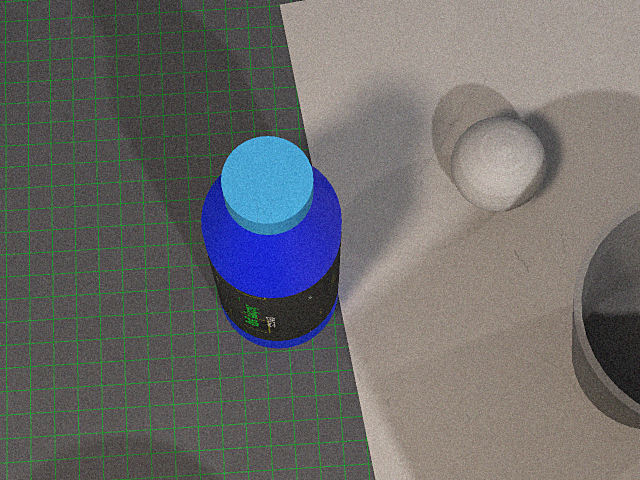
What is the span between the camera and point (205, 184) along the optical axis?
2.060 feet

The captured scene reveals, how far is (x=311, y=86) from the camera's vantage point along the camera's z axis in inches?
25.19

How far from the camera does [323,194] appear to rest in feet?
1.651

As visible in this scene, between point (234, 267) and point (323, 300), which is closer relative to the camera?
point (234, 267)

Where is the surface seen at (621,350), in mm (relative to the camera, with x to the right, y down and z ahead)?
(125, 46, 603)

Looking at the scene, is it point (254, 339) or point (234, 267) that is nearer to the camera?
point (234, 267)

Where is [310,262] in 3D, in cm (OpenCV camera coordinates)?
(-0.3, 0.8, 50.5)

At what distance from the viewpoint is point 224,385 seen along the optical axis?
0.603m

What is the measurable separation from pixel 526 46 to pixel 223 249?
8.24 inches

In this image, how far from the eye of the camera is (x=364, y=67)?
64.2cm

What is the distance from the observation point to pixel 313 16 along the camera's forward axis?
0.649m

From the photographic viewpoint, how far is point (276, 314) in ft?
1.796

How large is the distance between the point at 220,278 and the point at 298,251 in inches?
1.80

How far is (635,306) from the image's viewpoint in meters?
0.608

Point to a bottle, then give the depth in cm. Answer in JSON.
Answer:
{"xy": [273, 243], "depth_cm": 48.9}

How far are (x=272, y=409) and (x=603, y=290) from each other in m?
0.144

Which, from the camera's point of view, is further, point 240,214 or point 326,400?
point 326,400

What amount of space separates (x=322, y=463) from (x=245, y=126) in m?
0.151
